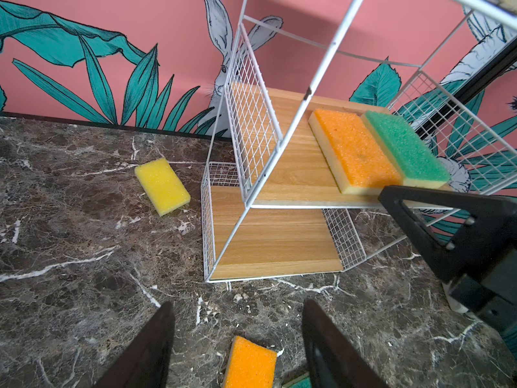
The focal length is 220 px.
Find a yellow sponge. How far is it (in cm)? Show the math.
Position in the image: (163, 185)
Edges: (148, 162), (176, 208)
Apparent size = sqrt((176 - 148)^2 + (208 - 162)^2) = 54 px
Actual size: about 11.8 cm
Depth = focal length * actual size / apparent size = 220 * 11.8 / 54 = 48.1 cm
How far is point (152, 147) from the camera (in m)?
0.527
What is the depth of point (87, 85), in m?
0.475
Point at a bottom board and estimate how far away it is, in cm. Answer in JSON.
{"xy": [272, 244], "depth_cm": 45.4}
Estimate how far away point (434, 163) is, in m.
0.279
